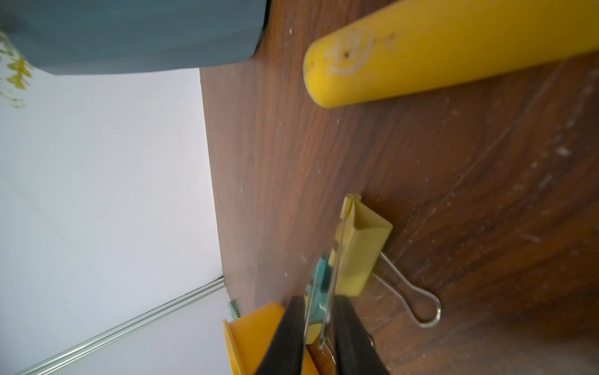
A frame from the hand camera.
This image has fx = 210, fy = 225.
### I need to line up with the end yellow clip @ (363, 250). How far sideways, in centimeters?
right 2.6

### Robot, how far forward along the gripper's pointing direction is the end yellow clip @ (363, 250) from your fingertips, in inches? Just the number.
0.6

